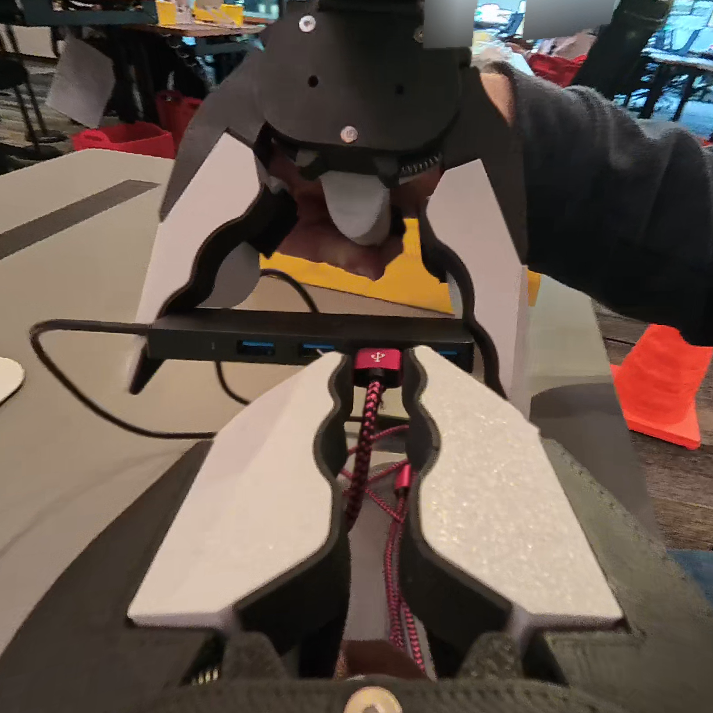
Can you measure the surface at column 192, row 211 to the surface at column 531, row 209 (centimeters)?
Somewhere around 18.2cm.

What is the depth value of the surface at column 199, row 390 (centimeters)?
It's roughly 33.3cm from the lens.

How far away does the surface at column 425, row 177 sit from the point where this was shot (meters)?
Roughly 0.206m.

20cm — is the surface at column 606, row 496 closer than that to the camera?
yes

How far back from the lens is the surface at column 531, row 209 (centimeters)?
The depth is 26.5cm.

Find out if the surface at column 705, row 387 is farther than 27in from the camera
yes

